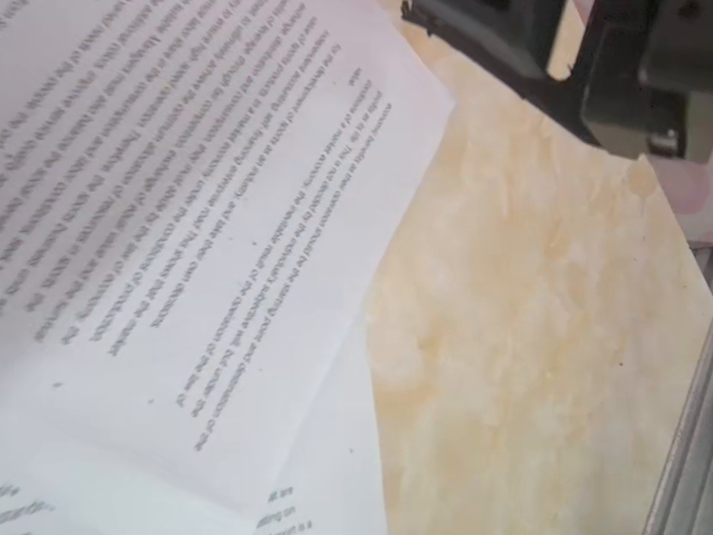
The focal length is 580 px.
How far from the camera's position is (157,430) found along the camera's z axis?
17.7cm

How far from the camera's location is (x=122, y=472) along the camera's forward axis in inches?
6.68

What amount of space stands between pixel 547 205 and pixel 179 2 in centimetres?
20.8

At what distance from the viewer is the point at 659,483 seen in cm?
36.0

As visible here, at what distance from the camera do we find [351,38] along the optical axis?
0.771 ft

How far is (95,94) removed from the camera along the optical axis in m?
0.170

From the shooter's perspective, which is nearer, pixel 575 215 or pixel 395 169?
pixel 395 169

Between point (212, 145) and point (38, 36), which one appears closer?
point (38, 36)

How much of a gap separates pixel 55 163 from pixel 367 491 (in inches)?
6.13

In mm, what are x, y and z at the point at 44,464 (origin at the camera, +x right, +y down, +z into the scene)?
(-87, 51, 157)

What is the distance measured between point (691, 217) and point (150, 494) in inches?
17.43

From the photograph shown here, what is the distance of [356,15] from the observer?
23.7 cm

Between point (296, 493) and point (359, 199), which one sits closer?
point (296, 493)

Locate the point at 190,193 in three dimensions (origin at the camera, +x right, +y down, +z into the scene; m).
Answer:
(-0.056, -0.023, 0.187)

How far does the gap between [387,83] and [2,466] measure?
189mm

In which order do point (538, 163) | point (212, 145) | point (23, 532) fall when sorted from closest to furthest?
point (23, 532) → point (212, 145) → point (538, 163)

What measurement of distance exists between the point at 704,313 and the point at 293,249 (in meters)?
0.333

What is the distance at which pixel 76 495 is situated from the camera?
0.530 feet

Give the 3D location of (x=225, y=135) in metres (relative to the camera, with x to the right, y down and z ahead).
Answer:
(-0.046, -0.043, 0.197)

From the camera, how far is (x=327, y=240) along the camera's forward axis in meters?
0.221

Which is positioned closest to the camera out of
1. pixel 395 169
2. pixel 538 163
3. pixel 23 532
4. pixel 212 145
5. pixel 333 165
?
pixel 23 532

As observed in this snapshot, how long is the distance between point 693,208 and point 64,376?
1.493ft

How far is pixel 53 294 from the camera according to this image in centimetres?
16.1
